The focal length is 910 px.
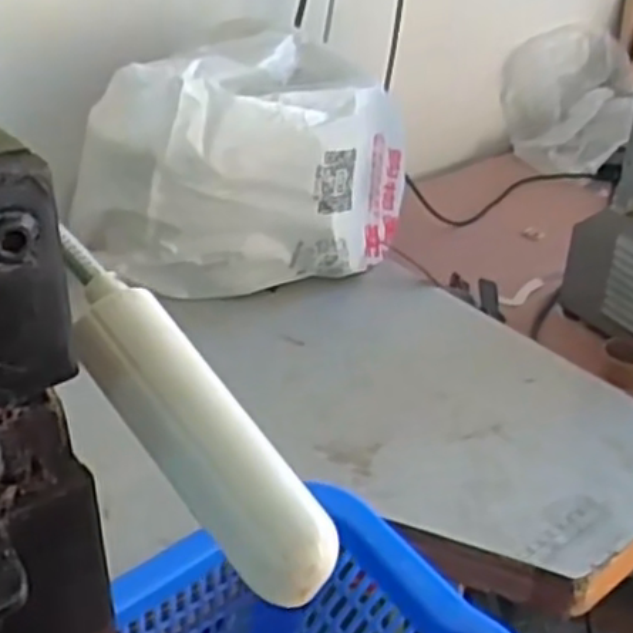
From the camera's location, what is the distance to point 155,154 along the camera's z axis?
0.673 m

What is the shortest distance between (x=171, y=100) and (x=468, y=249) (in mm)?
432

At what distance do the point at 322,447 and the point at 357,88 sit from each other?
1.000 ft

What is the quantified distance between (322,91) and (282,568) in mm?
586

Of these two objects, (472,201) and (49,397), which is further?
(472,201)

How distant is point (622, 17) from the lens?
1.228 m

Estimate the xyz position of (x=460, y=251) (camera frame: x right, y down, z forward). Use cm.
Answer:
(15.6, -7.1, 98.2)

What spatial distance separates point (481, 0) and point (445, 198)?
260 mm

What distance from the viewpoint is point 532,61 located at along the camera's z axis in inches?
46.14

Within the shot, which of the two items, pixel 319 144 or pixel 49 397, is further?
pixel 319 144

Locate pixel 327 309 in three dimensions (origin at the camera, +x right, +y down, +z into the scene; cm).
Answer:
(1.0, -0.6, 77.5)

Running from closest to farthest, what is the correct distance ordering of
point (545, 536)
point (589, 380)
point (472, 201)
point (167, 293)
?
point (545, 536)
point (589, 380)
point (167, 293)
point (472, 201)

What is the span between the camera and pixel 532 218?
3.332ft

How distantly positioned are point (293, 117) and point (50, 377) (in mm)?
539

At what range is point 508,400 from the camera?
67.8cm

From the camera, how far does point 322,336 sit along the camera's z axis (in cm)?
74.5

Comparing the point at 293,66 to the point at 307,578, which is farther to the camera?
the point at 293,66

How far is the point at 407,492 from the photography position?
1.960 feet

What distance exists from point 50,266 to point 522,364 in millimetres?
581

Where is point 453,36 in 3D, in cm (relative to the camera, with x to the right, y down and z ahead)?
(17.0, -34.8, 112.5)

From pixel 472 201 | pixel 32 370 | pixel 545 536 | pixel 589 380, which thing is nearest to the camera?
pixel 32 370

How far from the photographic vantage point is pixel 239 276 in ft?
2.547

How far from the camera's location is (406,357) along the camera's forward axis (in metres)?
0.732
